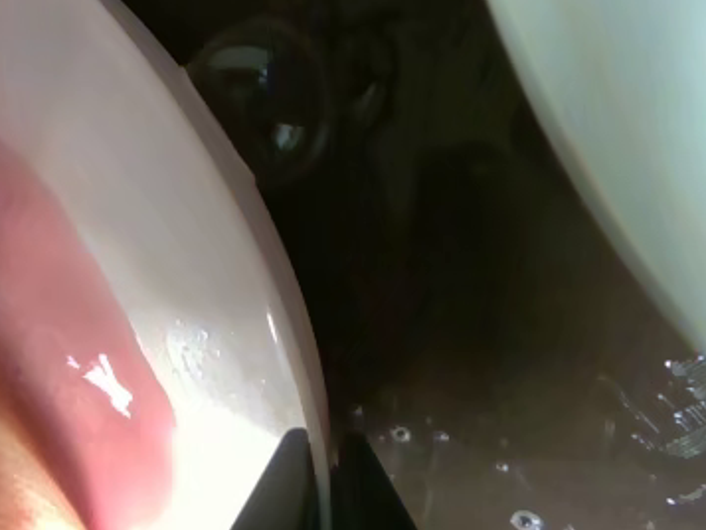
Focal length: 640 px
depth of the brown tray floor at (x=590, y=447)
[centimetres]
9.4 cm
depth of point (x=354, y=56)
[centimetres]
8.3 cm
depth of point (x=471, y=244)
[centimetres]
8.8 cm
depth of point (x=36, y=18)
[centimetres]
9.2 cm
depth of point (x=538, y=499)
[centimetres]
10.0 cm
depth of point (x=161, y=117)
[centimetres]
9.2 cm
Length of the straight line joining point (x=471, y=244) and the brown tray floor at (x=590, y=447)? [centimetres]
3.4 cm
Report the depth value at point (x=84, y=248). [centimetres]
10.6 cm
